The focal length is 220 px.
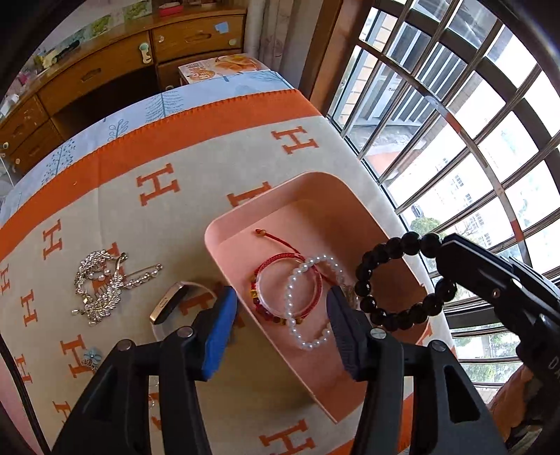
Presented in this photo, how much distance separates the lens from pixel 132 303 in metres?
0.159

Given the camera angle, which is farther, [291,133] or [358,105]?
[358,105]

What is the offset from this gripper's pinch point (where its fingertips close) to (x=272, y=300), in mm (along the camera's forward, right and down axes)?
(48, -5, 19)

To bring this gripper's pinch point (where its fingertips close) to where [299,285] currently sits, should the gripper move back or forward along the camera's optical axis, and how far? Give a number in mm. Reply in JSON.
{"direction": "forward", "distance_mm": 57}

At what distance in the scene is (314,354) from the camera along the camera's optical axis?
0.167 metres

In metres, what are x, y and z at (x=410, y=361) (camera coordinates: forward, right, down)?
(0.061, 0.051, 0.048)

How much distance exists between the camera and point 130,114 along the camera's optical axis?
24.1cm

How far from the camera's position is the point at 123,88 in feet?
1.648

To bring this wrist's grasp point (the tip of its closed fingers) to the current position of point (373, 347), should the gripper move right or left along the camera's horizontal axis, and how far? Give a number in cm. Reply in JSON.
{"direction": "right", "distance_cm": 3.7}

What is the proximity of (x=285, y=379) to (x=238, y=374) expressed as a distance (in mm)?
41

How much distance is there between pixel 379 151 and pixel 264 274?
4.557 ft

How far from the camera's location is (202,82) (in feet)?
0.936

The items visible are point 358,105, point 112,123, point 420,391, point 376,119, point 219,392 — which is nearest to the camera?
point 420,391

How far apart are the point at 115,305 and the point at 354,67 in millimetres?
866

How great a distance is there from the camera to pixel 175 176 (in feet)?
0.692

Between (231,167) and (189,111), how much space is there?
0.130 meters

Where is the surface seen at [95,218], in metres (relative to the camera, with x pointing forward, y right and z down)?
(0.178, -0.209, -0.022)

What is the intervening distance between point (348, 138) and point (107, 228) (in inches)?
32.85

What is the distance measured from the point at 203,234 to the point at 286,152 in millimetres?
136

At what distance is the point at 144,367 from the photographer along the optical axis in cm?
6.0

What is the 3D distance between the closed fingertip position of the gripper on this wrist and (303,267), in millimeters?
64

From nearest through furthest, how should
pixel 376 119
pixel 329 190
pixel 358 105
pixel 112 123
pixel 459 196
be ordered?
pixel 329 190, pixel 112 123, pixel 358 105, pixel 459 196, pixel 376 119

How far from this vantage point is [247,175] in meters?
0.223

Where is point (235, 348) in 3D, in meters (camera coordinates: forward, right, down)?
(0.163, -0.037, 0.094)

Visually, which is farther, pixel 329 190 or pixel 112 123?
pixel 112 123

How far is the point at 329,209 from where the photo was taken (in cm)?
20.9
